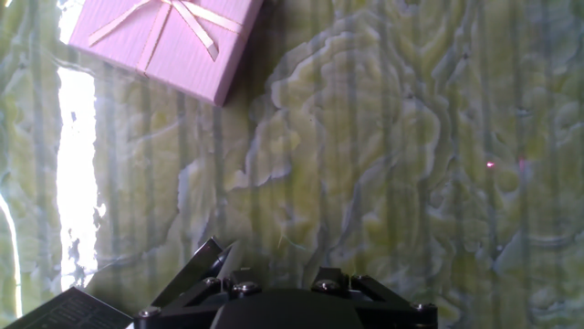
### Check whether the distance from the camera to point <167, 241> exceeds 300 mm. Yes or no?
Yes.

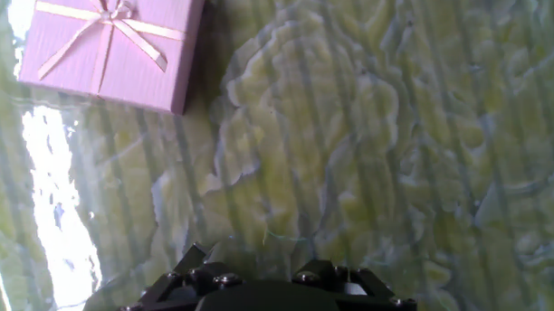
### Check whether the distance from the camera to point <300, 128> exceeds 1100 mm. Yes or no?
No.

